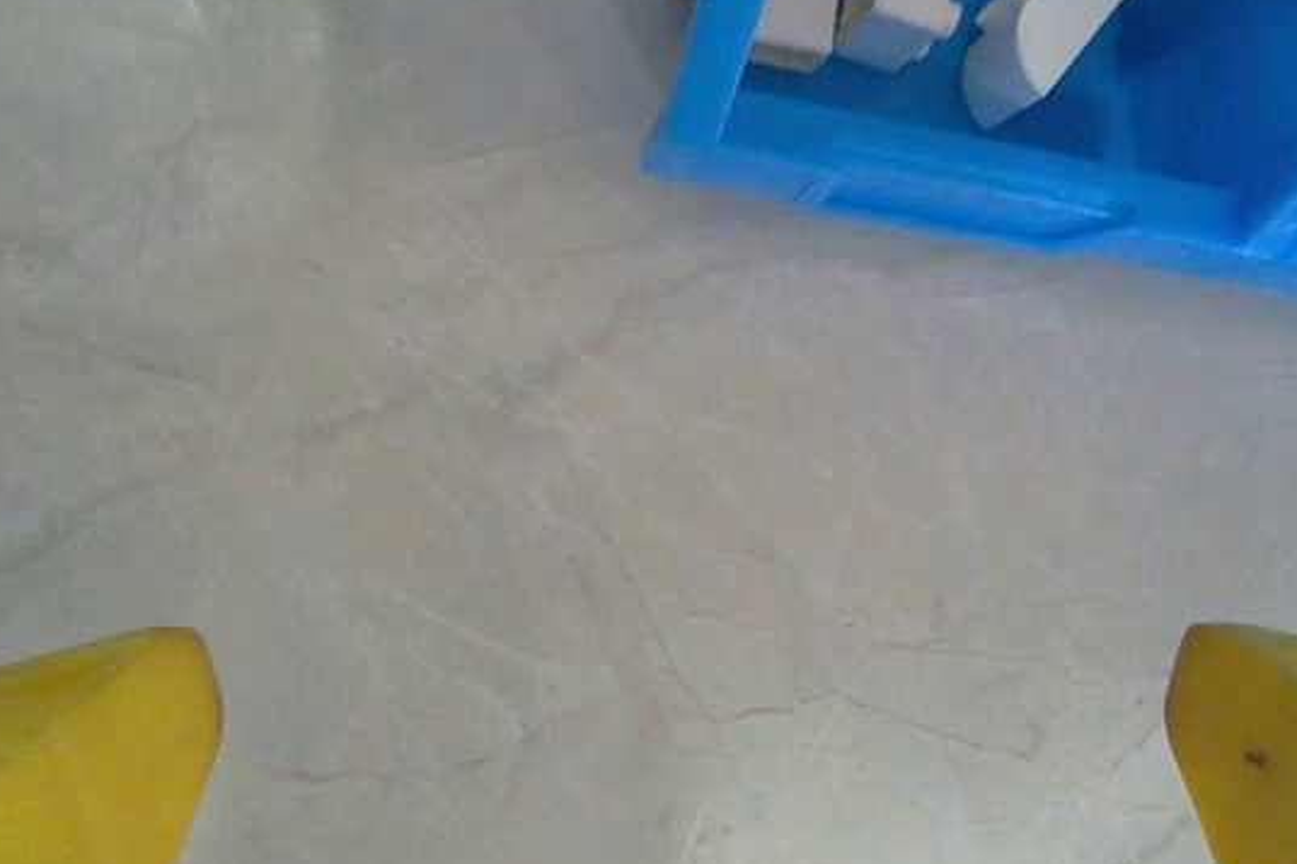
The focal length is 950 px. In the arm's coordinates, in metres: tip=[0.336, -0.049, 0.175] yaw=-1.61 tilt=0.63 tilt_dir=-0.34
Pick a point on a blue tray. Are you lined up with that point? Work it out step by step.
Blue tray: pixel (1274, 88)
Spot straight below the gripper: (558, 544)
Error right in the image: about 0.159 m
Error up in the image: about 0.106 m
Image right, in the arm's axes = (cos(yaw), sin(yaw)) = (cos(-1.61), sin(-1.61)) = (-0.039, -0.999)
Image up, in the arm's axes = (-sin(yaw), cos(yaw)) = (0.999, -0.039)
Move = error right * image right + error up * image up = 0.159 * (-0.039, -0.999) + 0.106 * (0.999, -0.039) = (0.100, -0.163) m
Goal = tip + move = (0.336, -0.049) + (0.100, -0.163) = (0.436, -0.212) m
Length of the move = sqrt(0.100^2 + (-0.163)^2) = 0.191 m
Lined up (within 0.02 m)? 0.191 >= 0.02, so no
